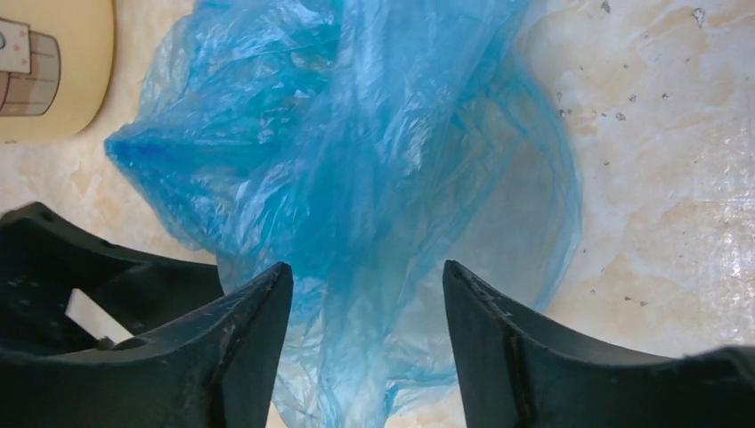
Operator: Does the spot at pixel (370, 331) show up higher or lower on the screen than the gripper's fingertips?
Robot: Lower
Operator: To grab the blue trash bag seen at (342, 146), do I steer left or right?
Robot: Left
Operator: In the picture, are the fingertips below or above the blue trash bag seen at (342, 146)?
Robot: Below
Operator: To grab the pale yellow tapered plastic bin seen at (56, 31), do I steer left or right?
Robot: Left
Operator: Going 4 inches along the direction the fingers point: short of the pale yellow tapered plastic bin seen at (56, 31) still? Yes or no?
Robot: Yes
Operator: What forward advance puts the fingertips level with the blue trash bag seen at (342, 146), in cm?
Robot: 4 centimeters
